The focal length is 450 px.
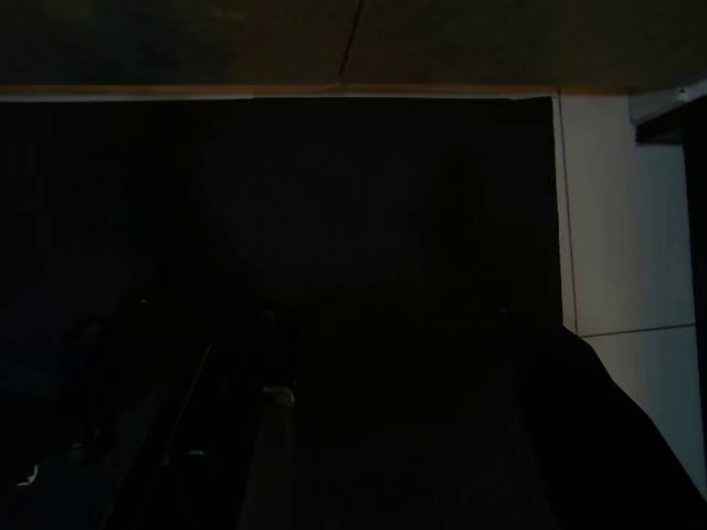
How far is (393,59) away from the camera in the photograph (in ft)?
1.826

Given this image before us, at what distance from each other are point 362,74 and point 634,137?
0.541 metres

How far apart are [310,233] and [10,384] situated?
47.2 cm

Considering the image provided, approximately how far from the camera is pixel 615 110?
799 mm

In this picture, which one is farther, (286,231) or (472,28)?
(286,231)

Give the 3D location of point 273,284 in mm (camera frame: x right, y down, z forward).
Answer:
(-123, 48, 686)

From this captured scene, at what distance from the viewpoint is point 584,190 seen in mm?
788

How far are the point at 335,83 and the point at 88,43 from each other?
290 millimetres

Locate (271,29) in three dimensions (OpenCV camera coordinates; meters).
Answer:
(-0.087, -0.235, 0.473)

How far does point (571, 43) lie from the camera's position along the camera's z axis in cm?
54.4

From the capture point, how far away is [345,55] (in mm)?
543

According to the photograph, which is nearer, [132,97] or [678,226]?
[132,97]

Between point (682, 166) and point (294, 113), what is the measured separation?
2.356ft

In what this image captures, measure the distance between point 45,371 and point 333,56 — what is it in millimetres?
582

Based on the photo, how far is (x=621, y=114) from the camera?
2.632ft

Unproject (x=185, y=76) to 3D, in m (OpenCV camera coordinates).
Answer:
(-0.213, -0.222, 0.567)

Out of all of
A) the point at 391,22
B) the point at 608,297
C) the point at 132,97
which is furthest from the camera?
the point at 608,297

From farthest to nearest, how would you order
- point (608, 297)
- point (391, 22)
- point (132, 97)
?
point (608, 297)
point (132, 97)
point (391, 22)

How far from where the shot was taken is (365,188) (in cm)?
71.1

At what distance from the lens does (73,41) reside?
1.546 feet

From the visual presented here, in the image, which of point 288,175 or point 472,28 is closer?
point 472,28

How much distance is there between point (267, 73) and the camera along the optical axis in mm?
573

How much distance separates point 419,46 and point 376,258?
0.314 m
